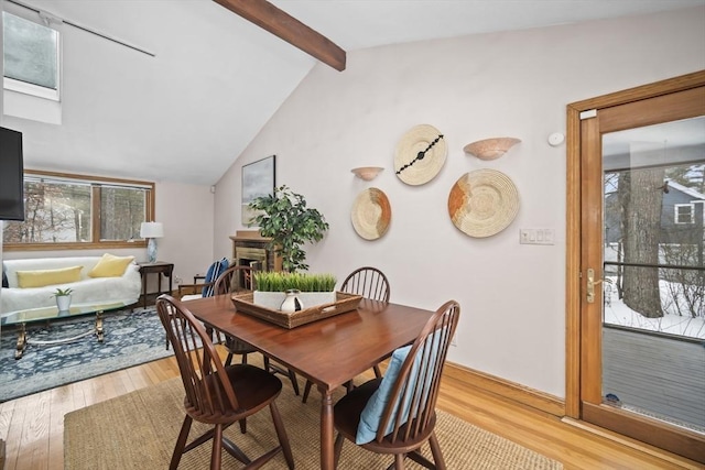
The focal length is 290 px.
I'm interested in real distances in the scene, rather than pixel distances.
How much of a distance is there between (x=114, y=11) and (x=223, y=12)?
3.03 feet

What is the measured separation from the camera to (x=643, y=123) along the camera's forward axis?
170 cm

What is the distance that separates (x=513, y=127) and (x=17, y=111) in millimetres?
5181

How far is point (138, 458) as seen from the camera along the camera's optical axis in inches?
61.2

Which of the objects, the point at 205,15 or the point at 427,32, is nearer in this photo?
the point at 427,32

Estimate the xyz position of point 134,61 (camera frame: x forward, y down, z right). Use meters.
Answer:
(3.14, -1.87, -2.34)

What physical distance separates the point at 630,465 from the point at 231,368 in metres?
2.19

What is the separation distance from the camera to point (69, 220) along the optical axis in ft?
14.7

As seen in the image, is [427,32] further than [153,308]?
No

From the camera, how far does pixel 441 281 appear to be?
2473 mm

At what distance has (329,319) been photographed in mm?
1572

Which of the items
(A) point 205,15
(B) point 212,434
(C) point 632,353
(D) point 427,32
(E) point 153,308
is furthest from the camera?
(E) point 153,308

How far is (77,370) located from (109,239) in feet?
9.95

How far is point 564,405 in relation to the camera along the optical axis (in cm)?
190

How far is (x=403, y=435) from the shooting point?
1122 millimetres

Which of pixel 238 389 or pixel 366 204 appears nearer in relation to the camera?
pixel 238 389

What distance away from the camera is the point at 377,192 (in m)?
2.90

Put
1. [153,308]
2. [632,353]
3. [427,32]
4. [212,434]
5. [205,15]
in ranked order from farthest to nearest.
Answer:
1. [153,308]
2. [205,15]
3. [427,32]
4. [632,353]
5. [212,434]

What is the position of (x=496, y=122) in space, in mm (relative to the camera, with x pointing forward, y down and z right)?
(2186, -841, 1076)

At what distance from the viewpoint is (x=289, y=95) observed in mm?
4086

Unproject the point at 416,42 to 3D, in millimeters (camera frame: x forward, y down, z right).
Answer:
(2631, -1737, 581)

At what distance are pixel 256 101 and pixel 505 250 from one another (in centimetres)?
369

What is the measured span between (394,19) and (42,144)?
4.61 m
